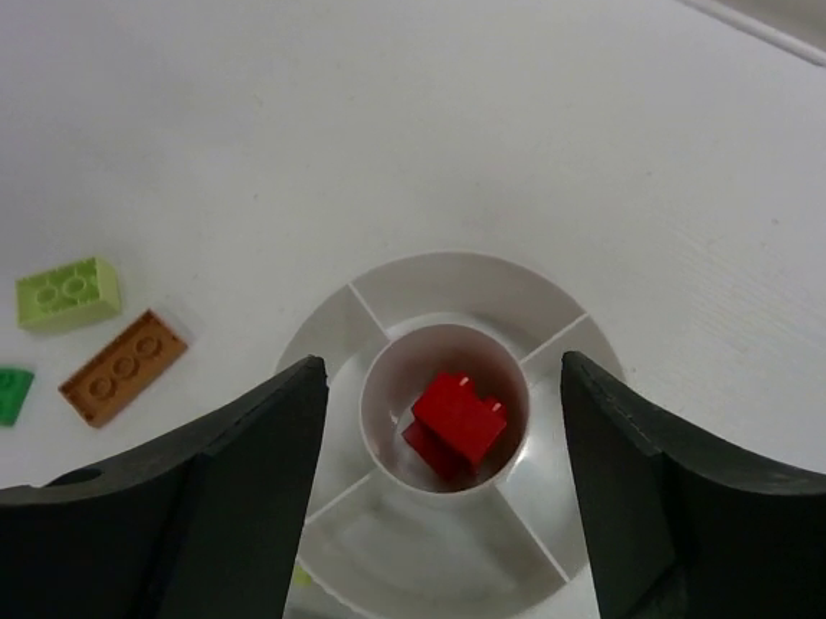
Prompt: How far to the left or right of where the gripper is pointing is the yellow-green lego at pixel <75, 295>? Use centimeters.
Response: 21.7 left

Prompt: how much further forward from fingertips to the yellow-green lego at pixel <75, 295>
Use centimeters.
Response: 12.7

